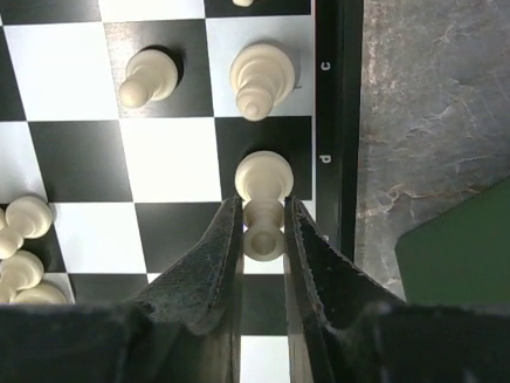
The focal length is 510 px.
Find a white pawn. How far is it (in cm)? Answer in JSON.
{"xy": [261, 73], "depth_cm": 14.5}
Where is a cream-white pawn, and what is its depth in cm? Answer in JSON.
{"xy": [151, 69], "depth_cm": 14.9}
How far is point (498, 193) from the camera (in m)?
0.183
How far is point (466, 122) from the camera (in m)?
0.178
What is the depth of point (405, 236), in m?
0.197
